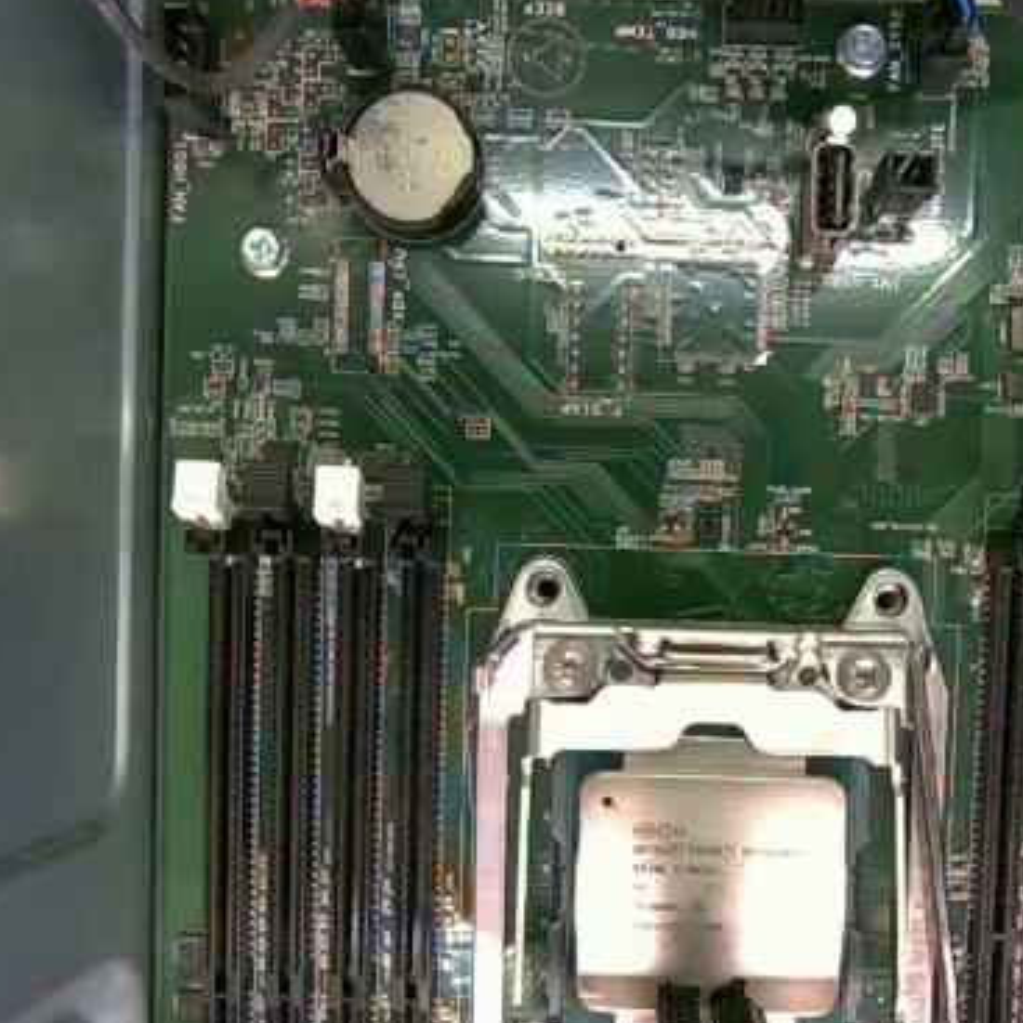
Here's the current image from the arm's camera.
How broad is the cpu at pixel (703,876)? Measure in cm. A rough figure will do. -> 4
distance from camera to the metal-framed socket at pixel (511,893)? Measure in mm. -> 182
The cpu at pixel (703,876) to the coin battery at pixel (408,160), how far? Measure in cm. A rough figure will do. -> 12
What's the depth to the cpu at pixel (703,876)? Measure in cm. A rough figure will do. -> 18
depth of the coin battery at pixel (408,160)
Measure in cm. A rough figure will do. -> 17
